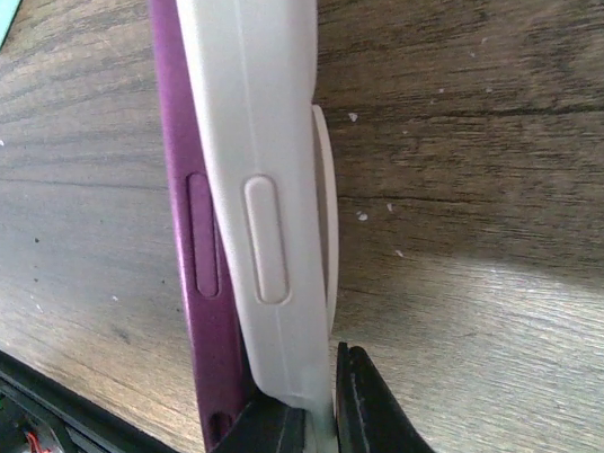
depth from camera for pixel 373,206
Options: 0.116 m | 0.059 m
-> 0.116 m
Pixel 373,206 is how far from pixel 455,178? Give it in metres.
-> 0.024 m.
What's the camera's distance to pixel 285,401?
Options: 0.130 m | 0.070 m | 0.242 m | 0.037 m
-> 0.070 m
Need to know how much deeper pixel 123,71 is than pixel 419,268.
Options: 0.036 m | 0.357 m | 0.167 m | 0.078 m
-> 0.036 m
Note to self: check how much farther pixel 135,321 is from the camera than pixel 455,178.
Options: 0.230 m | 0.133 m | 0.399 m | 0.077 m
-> 0.133 m
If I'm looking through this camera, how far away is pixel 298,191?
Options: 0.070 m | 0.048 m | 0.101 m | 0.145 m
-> 0.048 m
